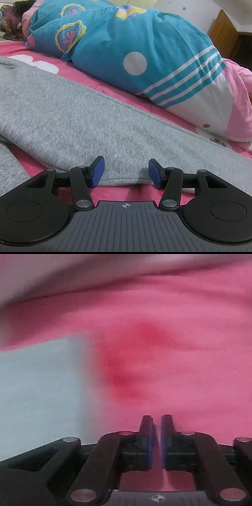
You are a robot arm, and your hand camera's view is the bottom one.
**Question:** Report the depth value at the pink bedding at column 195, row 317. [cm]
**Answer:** 21.5cm

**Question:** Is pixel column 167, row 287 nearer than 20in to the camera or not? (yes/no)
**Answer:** yes

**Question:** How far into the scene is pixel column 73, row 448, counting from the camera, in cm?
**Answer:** 8.9cm

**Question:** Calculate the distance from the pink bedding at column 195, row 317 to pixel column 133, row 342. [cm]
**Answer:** 6.1cm

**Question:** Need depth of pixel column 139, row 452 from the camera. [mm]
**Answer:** 95mm

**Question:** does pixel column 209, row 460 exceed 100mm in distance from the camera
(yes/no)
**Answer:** no

